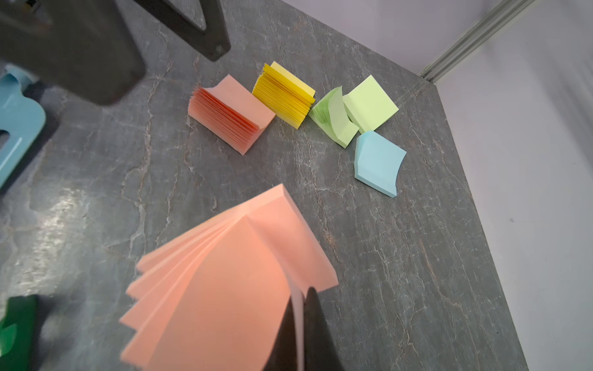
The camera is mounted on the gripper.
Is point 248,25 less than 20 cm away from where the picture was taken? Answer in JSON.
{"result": false}
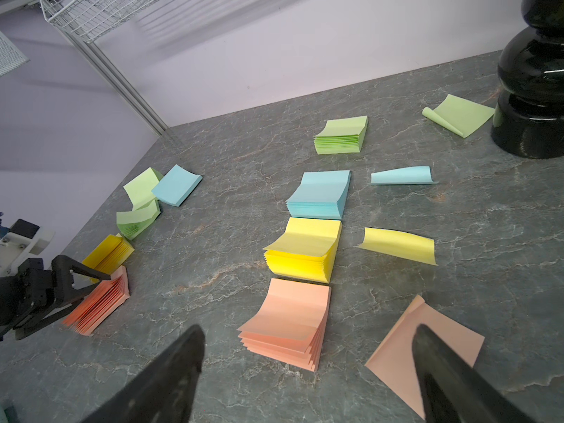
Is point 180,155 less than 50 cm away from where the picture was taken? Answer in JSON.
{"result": false}
